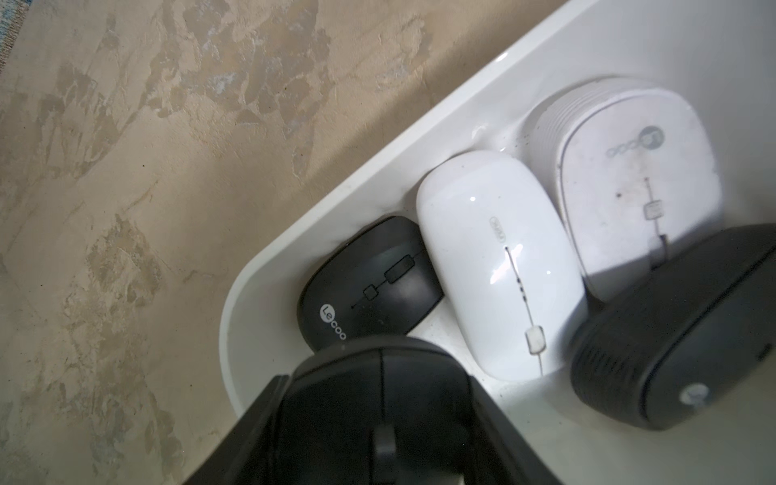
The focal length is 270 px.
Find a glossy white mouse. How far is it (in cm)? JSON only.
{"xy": [495, 260], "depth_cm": 11.3}
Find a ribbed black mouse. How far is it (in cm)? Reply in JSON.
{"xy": [672, 327], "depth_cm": 9.6}
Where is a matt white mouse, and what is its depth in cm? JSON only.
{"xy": [629, 176], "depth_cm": 10.9}
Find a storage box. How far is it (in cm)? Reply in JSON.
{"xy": [256, 273], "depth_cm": 11.8}
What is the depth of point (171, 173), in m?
0.209
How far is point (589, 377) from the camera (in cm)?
11.2
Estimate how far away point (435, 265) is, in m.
0.126
